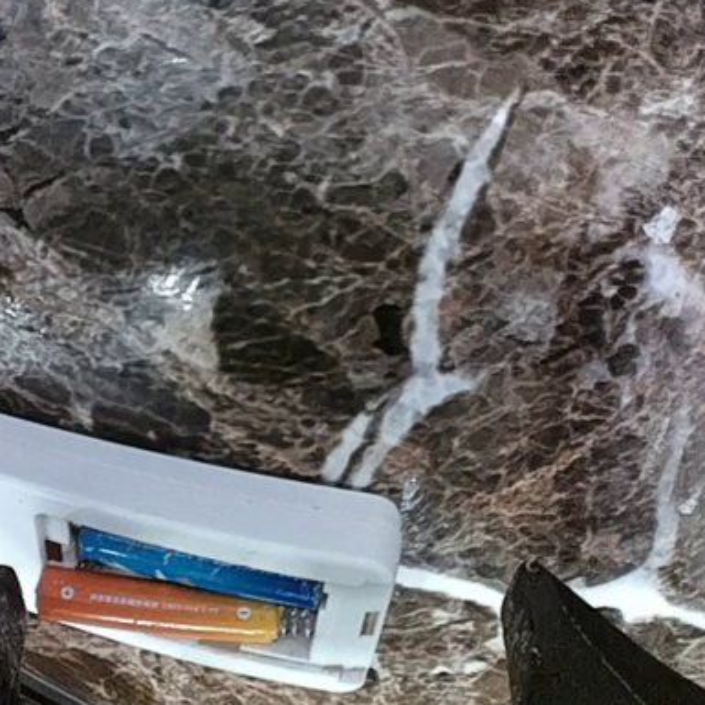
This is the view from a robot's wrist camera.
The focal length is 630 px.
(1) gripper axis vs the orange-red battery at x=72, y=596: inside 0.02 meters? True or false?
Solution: false
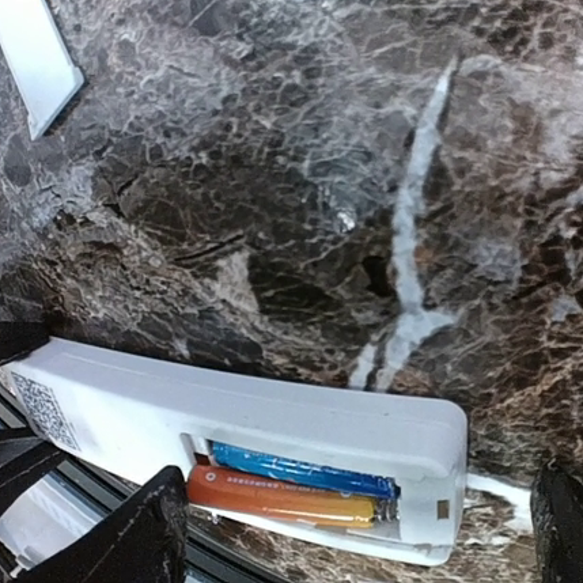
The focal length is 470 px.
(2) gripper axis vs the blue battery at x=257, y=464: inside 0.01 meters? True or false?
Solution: false
